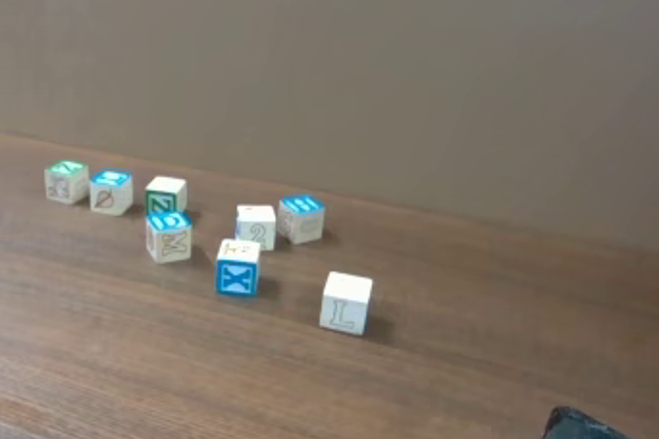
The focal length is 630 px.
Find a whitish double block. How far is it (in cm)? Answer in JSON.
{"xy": [170, 228], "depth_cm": 49.2}
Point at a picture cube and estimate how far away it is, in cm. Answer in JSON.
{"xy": [345, 295], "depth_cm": 42.3}
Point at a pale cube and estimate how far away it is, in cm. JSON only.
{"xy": [255, 216], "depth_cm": 52.4}
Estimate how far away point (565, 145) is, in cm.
55.2
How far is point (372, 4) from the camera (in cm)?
55.9
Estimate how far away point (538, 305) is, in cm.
47.3
